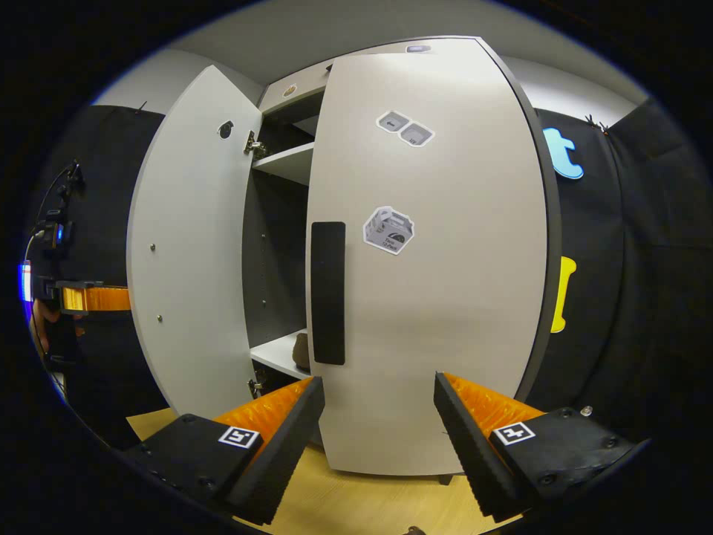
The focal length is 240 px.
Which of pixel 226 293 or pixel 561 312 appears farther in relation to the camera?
pixel 561 312

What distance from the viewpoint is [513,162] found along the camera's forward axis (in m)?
0.170

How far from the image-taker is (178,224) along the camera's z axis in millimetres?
309

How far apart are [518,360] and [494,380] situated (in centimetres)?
3.6

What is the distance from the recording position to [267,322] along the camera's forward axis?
1.676 ft

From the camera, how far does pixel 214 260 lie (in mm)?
381

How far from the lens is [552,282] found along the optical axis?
0.165 m

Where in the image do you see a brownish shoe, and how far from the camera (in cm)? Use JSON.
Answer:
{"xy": [301, 351], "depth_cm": 37.0}

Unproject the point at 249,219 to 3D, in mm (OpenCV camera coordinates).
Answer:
(-228, -115, 454)

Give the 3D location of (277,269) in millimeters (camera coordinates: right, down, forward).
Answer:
(-189, 4, 543)

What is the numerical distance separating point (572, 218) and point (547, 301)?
691 mm

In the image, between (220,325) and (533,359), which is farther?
(220,325)

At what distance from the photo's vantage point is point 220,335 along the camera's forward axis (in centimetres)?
38.5

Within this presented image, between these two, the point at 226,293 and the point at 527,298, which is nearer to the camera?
the point at 527,298

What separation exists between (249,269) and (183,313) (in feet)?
0.606

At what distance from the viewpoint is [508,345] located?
7.30 inches

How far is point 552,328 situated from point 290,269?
0.874 metres

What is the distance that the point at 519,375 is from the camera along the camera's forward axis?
0.589 ft
